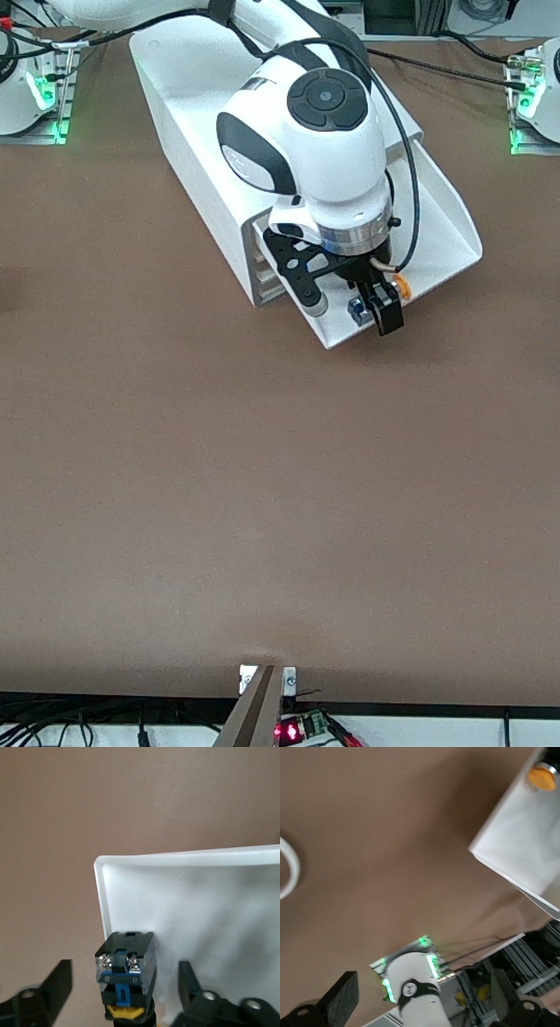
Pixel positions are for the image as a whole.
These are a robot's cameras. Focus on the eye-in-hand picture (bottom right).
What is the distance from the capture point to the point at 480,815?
0.529 meters

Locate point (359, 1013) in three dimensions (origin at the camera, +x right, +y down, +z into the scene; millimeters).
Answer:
(-212, 443, 800)

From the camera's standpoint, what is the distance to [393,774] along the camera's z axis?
43.6 centimetres

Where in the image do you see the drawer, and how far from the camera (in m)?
[555,834], 0.408 m

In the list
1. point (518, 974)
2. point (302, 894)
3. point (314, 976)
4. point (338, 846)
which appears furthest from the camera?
point (518, 974)

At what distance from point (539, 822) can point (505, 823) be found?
73 millimetres

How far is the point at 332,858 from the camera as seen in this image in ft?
1.607

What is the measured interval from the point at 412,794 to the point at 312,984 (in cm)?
58.4

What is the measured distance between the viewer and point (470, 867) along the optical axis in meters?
0.605

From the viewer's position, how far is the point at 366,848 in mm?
498

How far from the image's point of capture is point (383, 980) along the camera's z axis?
688 mm

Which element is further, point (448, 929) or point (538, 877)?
point (448, 929)

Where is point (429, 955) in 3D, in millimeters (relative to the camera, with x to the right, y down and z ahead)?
(30, 224, 731)

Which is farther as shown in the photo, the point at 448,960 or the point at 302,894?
the point at 448,960

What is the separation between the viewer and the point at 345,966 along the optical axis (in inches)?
26.12

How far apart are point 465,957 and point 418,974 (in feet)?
0.768

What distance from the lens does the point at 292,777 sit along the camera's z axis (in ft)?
1.308

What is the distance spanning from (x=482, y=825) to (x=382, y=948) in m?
0.439
